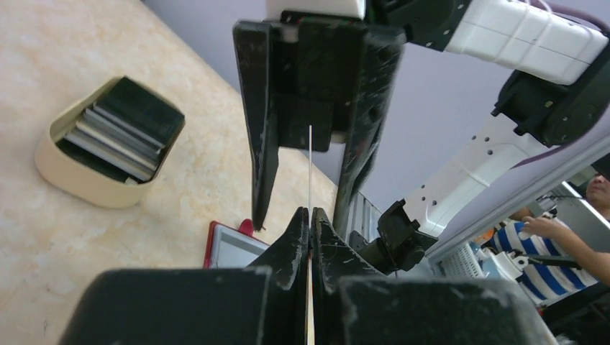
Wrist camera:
1. How far back from the lens is the spot at pixel (374, 19)?
24.7 cm
2. Would you say the spot at pixel (248, 124) lies more than 38 cm from where the camera is? Write 1 for yes and 0 for no.
0
3. Report the point-to-point distance between the spot at pixel (577, 91) and the spot at pixel (55, 220).
53.1 cm
4. What is the depth value of the spot at pixel (113, 241)?
28.6 cm
5. Which of the spot at pixel (524, 22) or the spot at pixel (577, 91) is the shorter distance from the camera?
The spot at pixel (524, 22)
6. camera to the spot at pixel (55, 220) distance pls
26.2 cm
